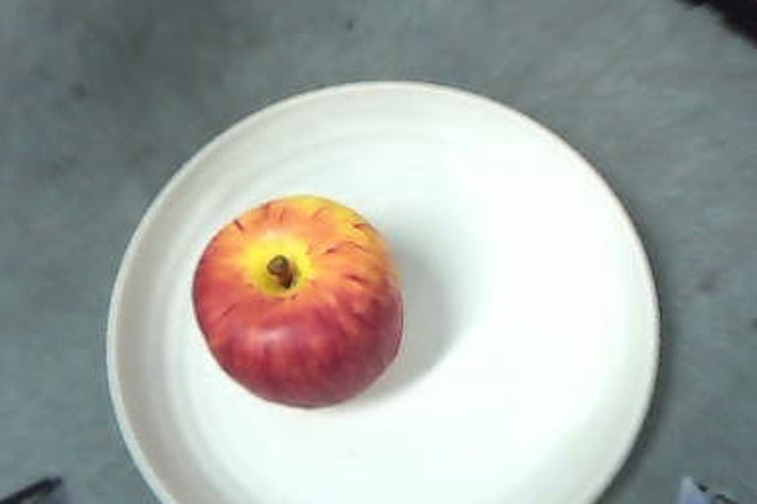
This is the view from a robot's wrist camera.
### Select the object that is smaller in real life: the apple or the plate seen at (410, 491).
apple

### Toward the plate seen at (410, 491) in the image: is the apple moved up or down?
down

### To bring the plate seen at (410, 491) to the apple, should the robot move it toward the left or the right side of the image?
left

